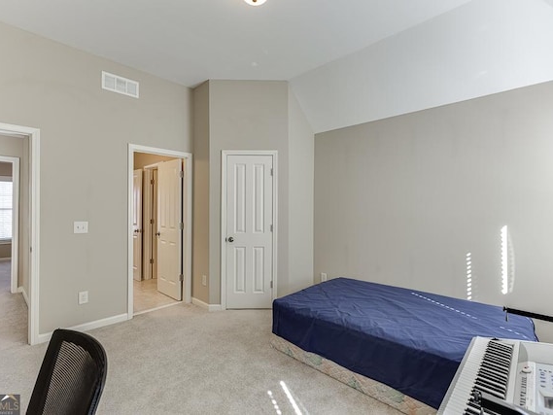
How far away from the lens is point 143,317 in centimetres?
340

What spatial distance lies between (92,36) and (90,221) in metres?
1.83

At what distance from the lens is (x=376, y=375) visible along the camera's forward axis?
2005 millimetres

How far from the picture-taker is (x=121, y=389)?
2.04m

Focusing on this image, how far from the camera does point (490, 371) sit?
934 millimetres

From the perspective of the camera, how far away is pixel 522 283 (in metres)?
2.56

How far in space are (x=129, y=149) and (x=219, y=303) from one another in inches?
85.4

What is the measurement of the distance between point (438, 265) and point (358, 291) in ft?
2.83

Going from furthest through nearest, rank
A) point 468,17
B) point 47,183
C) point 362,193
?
point 362,193 > point 47,183 > point 468,17

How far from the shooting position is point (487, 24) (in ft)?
7.71

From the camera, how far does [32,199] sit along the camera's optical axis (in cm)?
269

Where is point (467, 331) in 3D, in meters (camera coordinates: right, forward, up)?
(1.33, 2.05, -0.86)

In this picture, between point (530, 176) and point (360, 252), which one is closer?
point (530, 176)

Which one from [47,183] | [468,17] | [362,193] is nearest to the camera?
[468,17]

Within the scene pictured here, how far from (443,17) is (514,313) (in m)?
2.58

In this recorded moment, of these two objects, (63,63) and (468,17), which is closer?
(468,17)

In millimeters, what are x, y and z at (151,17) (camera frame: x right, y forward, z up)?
(-1080, 2469, 1630)

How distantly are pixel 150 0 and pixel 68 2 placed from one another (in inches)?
26.6

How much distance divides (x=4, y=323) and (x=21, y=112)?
7.69ft

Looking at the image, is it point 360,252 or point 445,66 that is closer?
point 445,66

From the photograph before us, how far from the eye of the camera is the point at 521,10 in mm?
2194

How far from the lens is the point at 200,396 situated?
200cm

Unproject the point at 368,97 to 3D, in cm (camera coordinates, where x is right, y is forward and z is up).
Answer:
(104, 332, 125)
